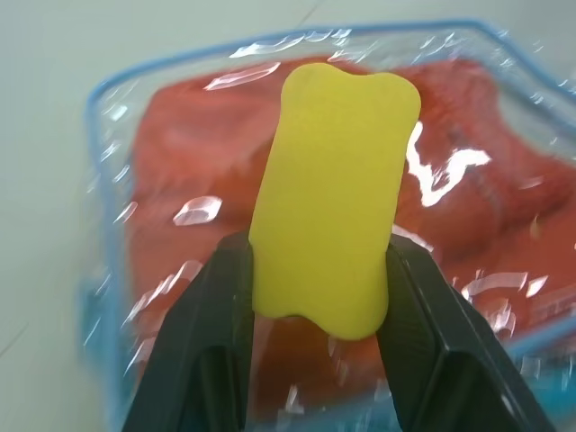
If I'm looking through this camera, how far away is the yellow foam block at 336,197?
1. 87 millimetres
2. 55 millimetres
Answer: 1
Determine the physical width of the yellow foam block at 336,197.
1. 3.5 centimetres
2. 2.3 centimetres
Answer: 1
